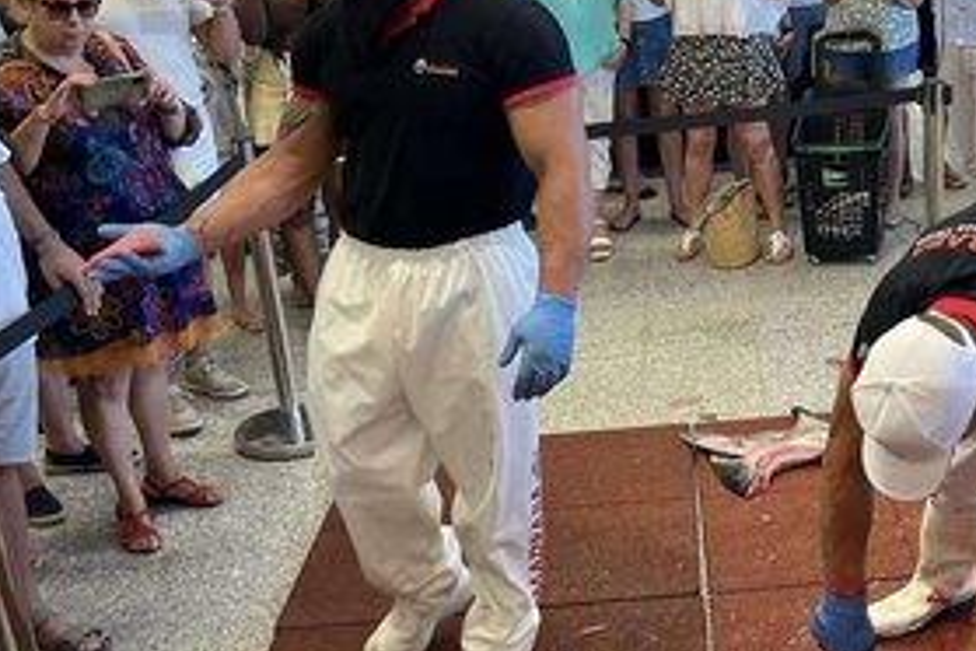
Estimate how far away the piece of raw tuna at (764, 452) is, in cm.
347.3
